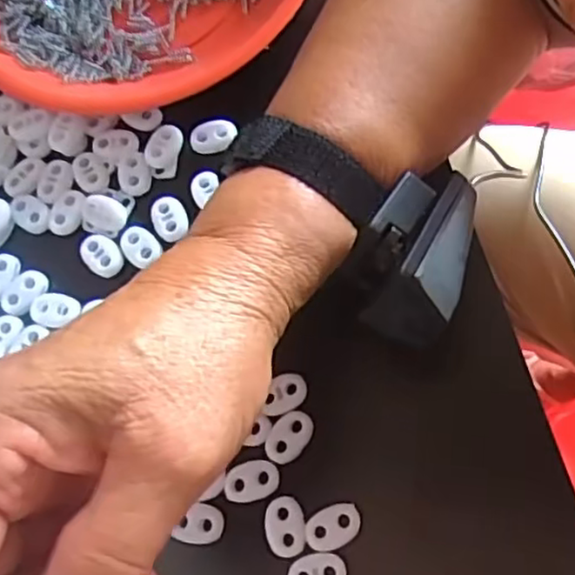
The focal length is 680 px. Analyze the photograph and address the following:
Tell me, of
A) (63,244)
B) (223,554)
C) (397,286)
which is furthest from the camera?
(63,244)

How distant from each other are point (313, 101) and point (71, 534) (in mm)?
157

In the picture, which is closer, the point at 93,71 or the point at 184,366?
the point at 184,366

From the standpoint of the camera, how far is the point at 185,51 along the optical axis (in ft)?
1.16

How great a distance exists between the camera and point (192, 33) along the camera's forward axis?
0.35m

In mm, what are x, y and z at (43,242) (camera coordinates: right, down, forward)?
(-113, -22, 339)

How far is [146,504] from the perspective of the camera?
0.18m

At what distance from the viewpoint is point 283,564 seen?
0.903 feet

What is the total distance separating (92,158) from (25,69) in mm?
57

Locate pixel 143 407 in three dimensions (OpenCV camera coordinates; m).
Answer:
(-0.036, 0.030, 0.182)

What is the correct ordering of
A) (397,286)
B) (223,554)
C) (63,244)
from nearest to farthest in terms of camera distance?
(397,286) → (223,554) → (63,244)

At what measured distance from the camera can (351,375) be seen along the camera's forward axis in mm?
290

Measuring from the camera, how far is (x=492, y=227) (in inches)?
19.36

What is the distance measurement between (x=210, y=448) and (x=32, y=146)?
0.750 ft

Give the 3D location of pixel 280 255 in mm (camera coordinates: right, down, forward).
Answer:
(-2, -11, 221)

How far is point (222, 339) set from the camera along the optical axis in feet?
0.65

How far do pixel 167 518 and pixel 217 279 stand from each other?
0.07 meters

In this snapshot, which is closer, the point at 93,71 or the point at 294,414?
the point at 294,414

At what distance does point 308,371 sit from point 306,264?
8.1cm

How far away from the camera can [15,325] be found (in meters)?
0.33

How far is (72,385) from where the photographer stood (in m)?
0.18

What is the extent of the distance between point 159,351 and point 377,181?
103mm
